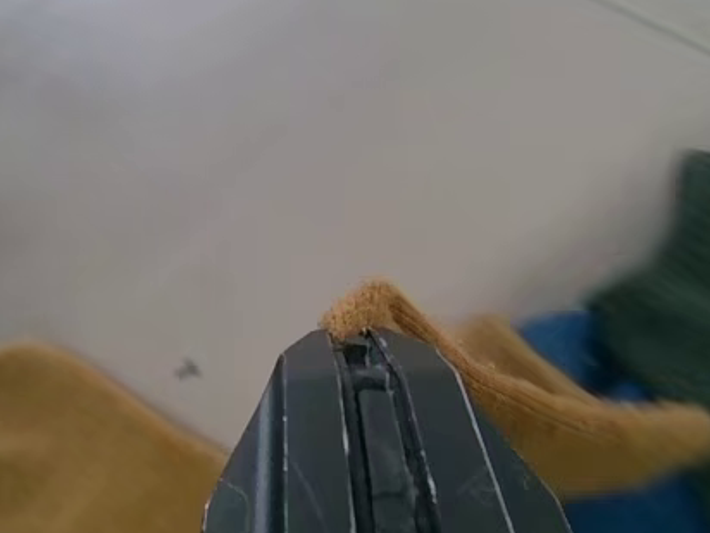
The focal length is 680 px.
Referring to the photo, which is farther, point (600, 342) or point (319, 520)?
point (600, 342)

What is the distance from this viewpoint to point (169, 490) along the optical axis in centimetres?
20.1

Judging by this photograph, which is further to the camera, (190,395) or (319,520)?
(190,395)

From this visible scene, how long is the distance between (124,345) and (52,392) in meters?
0.03

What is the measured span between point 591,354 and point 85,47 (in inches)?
10.63

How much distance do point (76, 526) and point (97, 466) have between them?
0.02m

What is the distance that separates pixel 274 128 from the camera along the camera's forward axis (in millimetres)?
272

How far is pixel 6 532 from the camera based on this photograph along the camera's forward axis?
205 millimetres

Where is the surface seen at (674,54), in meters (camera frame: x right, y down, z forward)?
(0.113, -0.075, 0.254)

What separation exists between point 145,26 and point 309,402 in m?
0.30

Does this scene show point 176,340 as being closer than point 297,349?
No

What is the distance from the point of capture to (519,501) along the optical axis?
6.3 centimetres

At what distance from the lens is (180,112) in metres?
0.29

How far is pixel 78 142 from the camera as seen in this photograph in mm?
291

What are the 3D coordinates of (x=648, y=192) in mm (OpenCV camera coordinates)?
(95, -24, 231)

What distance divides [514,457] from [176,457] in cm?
16.2

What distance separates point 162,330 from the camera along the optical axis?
237 mm

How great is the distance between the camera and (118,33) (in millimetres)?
323

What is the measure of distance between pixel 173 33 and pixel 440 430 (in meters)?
0.29

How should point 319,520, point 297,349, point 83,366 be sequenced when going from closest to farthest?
1. point 319,520
2. point 297,349
3. point 83,366

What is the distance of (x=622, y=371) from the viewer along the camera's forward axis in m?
0.19

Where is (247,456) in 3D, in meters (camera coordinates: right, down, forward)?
(-0.011, 0.019, 0.067)

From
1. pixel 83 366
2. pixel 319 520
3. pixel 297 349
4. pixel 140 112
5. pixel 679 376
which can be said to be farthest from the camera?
pixel 140 112
